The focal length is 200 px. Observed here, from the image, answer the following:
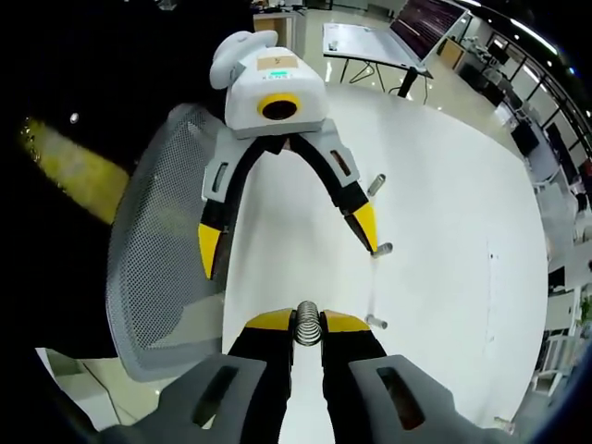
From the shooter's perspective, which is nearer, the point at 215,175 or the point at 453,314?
the point at 215,175

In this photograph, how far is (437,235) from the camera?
323mm

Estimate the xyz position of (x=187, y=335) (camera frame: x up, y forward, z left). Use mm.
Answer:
(-167, 226, 179)

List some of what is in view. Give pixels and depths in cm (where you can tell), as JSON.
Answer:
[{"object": "grey mesh chair", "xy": [153, 278]}, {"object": "spring", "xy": [307, 320], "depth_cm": 10.8}]

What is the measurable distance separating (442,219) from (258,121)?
0.389 m

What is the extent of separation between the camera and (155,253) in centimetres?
20.4

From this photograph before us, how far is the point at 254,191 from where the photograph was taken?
33.8 cm

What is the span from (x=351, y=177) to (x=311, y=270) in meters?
0.177

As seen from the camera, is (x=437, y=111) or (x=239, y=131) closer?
(x=239, y=131)

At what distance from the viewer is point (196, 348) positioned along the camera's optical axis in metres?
0.227

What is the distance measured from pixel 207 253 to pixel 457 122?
78.9 cm

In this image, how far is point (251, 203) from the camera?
1.083 ft

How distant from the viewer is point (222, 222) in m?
0.151

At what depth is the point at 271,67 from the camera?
87 mm

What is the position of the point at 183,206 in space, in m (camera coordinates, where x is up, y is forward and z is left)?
(0.028, 0.248, 0.177)

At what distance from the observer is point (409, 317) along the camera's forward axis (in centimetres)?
27.6

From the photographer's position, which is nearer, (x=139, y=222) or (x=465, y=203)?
(x=139, y=222)

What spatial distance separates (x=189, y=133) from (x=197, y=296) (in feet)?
0.840
